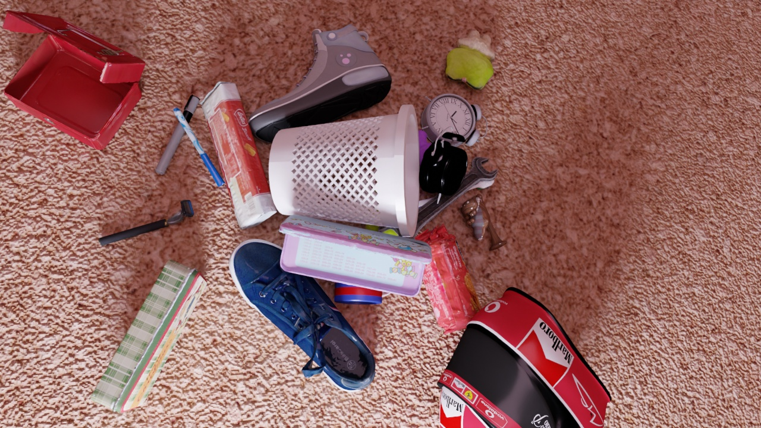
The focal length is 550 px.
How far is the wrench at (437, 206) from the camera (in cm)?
91.7
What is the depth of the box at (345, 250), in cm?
76.9
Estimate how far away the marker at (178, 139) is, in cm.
87.9
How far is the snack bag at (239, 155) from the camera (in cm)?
86.2
